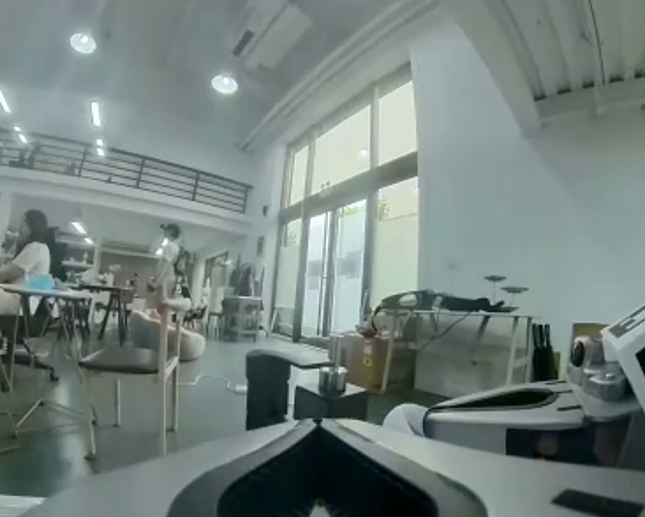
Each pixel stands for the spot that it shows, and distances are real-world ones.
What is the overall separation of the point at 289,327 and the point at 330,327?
1.104 m

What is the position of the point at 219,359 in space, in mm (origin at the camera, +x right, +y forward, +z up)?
(-1159, 2709, -1112)

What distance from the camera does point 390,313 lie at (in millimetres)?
2221

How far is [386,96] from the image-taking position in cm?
396.6

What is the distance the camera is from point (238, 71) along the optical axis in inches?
180.12

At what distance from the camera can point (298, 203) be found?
16.732 feet

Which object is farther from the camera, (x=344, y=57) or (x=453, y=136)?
(x=344, y=57)

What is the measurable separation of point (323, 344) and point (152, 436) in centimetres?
317.5

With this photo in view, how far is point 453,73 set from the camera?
269.1 centimetres

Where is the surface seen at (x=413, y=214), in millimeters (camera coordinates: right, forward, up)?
(1128, 3262, 563)

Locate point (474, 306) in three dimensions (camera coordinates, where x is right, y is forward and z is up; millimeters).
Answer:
(1023, 1633, -297)

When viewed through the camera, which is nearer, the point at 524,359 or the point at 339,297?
the point at 524,359

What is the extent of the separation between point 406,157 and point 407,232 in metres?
0.993

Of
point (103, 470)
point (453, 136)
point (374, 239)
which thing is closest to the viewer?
point (103, 470)

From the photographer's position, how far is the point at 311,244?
185.58 inches

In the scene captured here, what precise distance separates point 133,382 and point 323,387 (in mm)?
2062

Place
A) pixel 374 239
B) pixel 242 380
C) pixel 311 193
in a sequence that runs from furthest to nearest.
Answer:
1. pixel 311 193
2. pixel 374 239
3. pixel 242 380

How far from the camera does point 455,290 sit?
2.375 meters

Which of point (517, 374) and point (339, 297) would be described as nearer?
point (517, 374)

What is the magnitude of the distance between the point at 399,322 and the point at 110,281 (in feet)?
12.160

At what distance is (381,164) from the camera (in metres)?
3.684

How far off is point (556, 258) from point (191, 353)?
135.97 inches

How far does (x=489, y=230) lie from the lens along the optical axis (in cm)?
222.7
